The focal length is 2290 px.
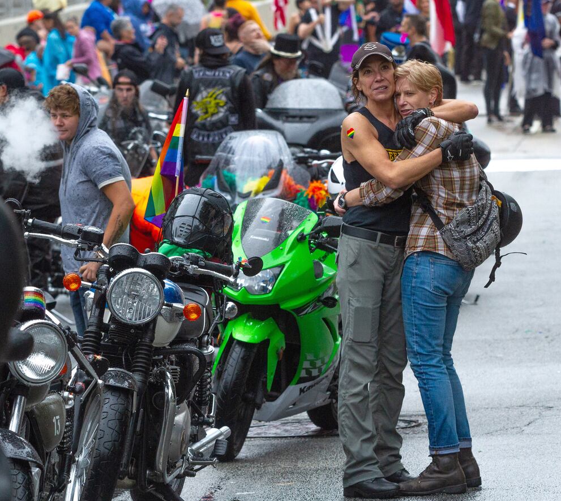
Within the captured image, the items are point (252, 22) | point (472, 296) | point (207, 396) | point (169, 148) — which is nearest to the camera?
point (207, 396)

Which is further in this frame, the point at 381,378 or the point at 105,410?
the point at 381,378

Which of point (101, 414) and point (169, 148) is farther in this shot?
point (169, 148)

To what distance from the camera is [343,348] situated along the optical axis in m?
10.4

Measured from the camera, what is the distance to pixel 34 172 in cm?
1588

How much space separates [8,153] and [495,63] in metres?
23.3

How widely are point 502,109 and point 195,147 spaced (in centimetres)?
2436

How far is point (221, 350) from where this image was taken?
11.3m

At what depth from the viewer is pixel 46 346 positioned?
8015 millimetres

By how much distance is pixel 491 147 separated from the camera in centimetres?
3295

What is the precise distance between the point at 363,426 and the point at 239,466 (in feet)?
4.56

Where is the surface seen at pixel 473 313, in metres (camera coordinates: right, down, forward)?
(1.49, 0.49, 17.66)

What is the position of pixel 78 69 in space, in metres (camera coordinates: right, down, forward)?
(-2.08, -1.87, 23.70)

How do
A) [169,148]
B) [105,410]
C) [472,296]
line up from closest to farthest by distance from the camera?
1. [105,410]
2. [169,148]
3. [472,296]

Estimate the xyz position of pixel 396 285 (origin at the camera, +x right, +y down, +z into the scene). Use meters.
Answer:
(0.52, 0.16, 10.35)

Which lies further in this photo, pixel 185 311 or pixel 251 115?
pixel 251 115

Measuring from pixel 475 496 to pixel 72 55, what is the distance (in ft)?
75.1

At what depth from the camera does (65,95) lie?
1217cm

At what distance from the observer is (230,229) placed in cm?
1028

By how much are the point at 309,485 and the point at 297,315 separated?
44.9 inches

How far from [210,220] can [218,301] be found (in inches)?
18.5

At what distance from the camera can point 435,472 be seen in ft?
33.1

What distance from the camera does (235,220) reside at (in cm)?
1198
